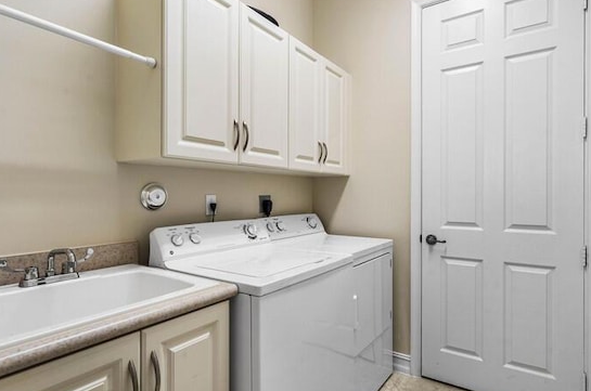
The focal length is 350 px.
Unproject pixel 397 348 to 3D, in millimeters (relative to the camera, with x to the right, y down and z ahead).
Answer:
(702, 1051, 2420)

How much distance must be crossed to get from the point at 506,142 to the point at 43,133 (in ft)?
7.44

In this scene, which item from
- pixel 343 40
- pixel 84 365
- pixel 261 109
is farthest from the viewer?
pixel 343 40

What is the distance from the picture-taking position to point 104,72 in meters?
1.52

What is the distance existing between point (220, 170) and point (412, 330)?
1624 millimetres

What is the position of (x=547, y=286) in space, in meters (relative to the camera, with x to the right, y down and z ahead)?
(1.39, 0.50, 1.93)

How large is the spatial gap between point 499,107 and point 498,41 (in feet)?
1.26

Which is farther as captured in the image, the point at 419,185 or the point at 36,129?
the point at 419,185

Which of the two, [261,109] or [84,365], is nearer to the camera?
[84,365]

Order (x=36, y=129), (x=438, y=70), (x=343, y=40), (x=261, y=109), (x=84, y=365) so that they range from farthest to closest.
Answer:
(x=343, y=40) > (x=438, y=70) > (x=261, y=109) > (x=36, y=129) > (x=84, y=365)

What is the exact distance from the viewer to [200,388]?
44.0 inches

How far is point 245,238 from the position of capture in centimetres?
198

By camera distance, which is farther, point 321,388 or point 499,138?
point 499,138

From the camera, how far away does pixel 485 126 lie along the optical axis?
2.09 metres

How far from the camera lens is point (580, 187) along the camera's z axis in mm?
1835

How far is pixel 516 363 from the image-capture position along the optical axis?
2014 millimetres

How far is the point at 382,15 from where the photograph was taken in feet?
8.11

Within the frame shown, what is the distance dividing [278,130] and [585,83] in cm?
162

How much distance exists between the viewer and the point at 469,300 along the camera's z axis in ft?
7.07

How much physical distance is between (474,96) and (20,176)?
7.51ft

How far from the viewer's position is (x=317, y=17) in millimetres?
2806

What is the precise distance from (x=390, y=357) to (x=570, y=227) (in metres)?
1.32

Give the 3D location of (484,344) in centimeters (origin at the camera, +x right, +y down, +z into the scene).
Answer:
(113, 90, 211)
